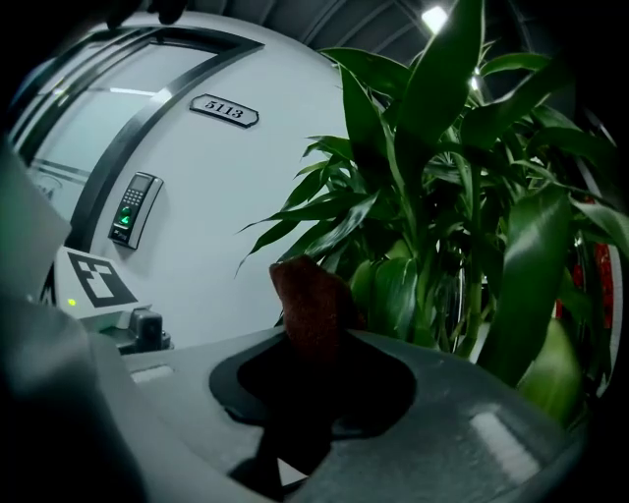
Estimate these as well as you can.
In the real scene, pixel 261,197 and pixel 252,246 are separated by 0.147 m, point to point.
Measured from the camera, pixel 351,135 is 0.168 m away.
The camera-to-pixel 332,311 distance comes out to 0.083 m.
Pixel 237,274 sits 0.349 m from the camera.
